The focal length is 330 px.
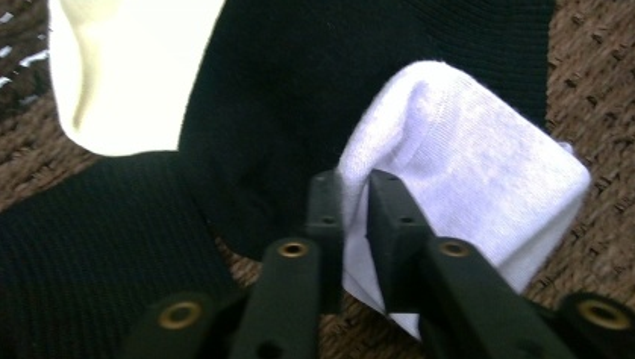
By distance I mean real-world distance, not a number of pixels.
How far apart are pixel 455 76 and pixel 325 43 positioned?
43 mm

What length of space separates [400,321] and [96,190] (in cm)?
12.0

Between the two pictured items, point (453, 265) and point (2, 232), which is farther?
point (2, 232)

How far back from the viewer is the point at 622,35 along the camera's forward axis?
0.15 metres

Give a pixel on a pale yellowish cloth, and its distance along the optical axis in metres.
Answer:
(126, 71), 0.127 metres

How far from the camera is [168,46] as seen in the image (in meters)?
0.13

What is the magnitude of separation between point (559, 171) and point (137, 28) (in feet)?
0.53

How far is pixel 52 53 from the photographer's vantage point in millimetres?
120

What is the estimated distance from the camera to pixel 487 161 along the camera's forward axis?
11.1 cm

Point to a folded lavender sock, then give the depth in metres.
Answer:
(466,171), 0.113 metres

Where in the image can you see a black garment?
(300,94)

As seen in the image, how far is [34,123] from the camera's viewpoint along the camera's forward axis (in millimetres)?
140

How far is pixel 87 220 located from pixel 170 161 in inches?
1.48

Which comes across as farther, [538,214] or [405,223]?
[538,214]

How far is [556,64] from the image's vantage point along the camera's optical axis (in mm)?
147

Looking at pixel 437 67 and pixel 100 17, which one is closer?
pixel 437 67

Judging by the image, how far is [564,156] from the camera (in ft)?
0.35

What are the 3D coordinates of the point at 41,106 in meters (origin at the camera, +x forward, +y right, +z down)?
(0.140, -0.118, -0.031)

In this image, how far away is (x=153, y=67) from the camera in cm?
12.8

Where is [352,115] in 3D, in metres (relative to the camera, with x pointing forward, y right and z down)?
(0.114, 0.012, -0.022)
